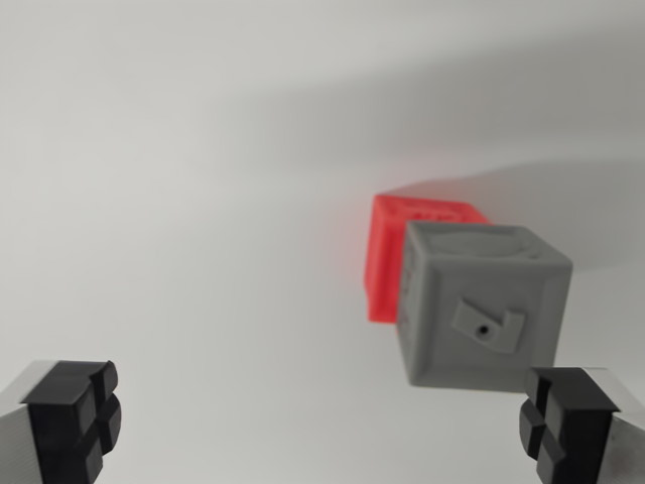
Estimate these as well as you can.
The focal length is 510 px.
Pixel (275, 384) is 0.0 in above the tabletop.
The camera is 11.3 in above the tabletop.
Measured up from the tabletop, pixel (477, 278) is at 4.1 in.
